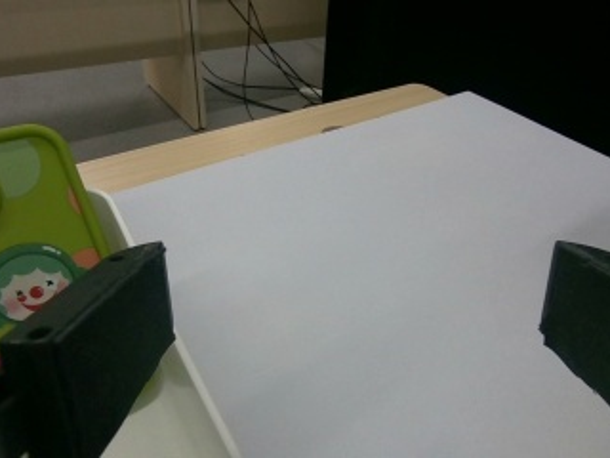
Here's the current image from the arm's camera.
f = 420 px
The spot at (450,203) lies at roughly 16.4 inches from the camera.
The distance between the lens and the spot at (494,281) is 13.3 inches.
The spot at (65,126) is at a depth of 69.7 inches.
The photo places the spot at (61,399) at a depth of 2.4 inches.
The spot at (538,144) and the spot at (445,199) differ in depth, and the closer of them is the spot at (445,199).
